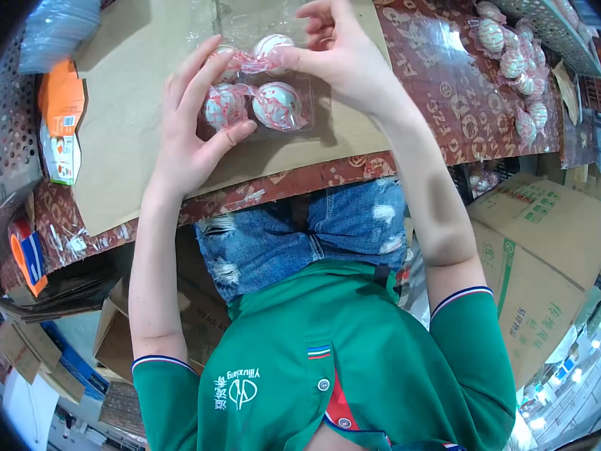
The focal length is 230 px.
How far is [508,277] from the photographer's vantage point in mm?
389

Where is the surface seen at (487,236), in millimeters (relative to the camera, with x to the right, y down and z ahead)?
(475, 24, 451)

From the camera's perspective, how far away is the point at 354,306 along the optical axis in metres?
0.263

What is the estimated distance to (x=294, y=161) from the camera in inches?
10.10

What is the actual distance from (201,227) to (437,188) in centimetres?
30.3

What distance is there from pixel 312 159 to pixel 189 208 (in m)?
0.162

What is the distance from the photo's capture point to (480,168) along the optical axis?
61.2cm

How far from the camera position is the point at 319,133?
246 millimetres

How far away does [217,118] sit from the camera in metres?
0.171

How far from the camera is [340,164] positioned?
0.871ft

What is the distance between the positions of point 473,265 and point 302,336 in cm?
21.7

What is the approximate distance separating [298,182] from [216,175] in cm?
9.7

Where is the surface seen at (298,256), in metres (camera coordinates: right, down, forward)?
(-0.003, 0.046, 0.339)

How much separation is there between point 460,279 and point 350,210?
0.188 m

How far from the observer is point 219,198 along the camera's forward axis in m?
0.268

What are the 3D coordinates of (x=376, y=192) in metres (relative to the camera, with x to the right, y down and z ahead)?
(0.105, -0.047, 0.308)

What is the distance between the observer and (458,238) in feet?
0.707
